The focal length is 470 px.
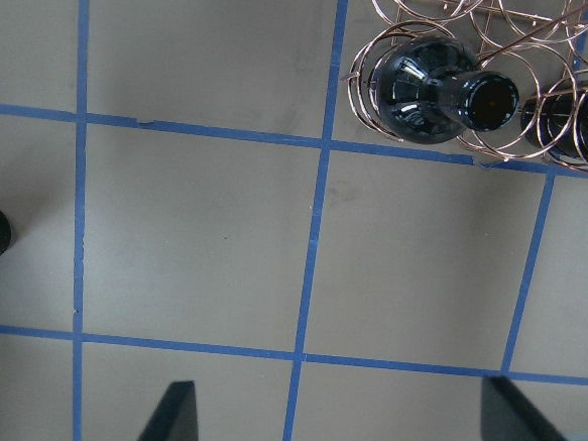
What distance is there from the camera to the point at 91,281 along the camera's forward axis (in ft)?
1.66

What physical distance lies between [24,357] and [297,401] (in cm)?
30.8

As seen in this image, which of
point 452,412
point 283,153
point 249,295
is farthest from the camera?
point 452,412

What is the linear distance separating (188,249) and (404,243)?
0.754ft

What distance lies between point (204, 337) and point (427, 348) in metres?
0.25

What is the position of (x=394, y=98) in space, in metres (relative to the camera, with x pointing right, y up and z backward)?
(0.065, 0.079, -0.300)

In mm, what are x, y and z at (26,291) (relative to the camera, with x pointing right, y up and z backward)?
(-287, -76, -508)

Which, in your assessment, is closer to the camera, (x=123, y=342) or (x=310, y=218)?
(x=310, y=218)

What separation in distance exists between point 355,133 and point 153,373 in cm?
34.6

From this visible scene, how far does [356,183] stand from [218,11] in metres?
0.21

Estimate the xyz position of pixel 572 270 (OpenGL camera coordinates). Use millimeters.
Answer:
(303, -55, -507)

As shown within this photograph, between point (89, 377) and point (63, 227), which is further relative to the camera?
point (89, 377)

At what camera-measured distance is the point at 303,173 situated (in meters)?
0.48

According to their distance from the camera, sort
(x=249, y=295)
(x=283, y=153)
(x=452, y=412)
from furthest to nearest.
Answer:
(x=452, y=412), (x=249, y=295), (x=283, y=153)

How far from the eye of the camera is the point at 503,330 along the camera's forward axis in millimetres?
522

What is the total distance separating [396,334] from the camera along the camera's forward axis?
522 millimetres

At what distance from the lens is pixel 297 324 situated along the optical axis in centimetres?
51.9

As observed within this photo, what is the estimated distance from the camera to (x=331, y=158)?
0.48 meters

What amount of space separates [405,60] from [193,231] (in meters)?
0.29

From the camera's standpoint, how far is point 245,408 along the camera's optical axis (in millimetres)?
543

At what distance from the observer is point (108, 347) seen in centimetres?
52.4

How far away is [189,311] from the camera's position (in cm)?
51.4

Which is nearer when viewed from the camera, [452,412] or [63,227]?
[63,227]
